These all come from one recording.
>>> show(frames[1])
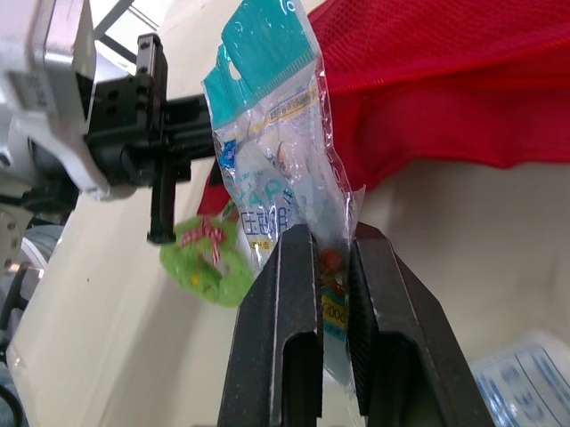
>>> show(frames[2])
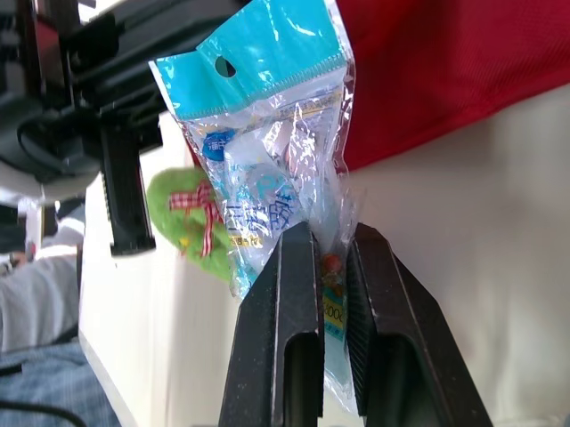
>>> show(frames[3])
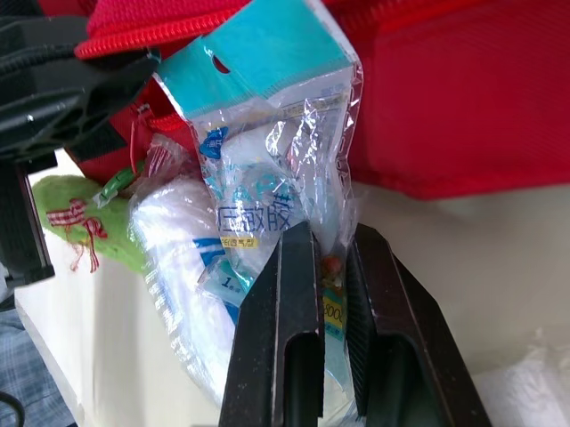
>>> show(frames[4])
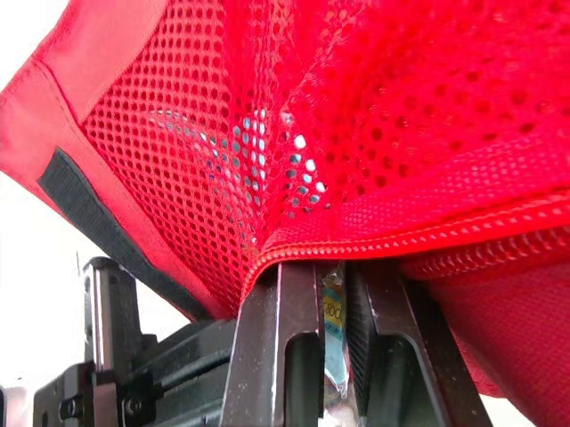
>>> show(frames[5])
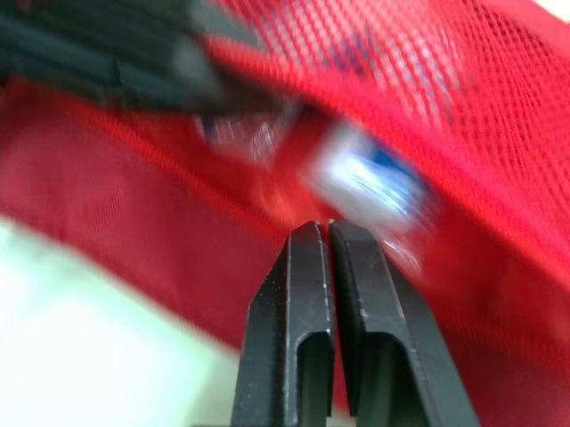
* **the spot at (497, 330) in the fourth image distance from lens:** 7.1 cm.
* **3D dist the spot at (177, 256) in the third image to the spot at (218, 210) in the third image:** 2.3 cm.
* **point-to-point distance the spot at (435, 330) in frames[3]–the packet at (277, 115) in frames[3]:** 6.4 cm.
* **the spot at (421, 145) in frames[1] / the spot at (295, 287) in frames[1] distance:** 11.6 cm.
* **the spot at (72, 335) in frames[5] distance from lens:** 11.4 cm.
